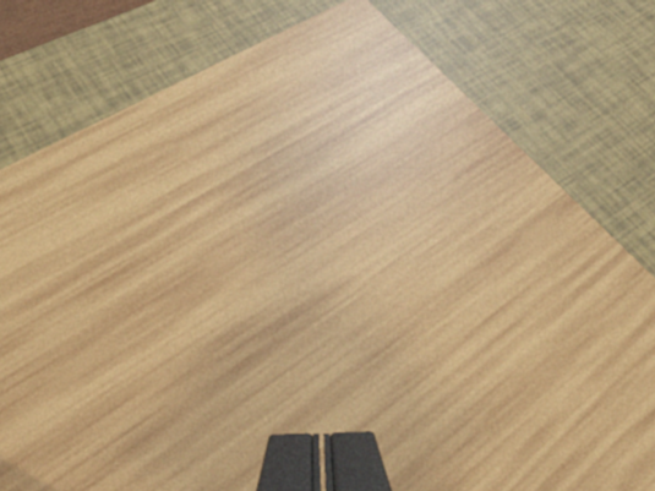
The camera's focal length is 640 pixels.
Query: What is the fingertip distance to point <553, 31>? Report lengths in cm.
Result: 28.9 cm
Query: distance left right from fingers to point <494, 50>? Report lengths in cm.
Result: right by 9.1 cm
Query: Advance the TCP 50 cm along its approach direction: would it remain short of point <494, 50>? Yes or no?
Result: no
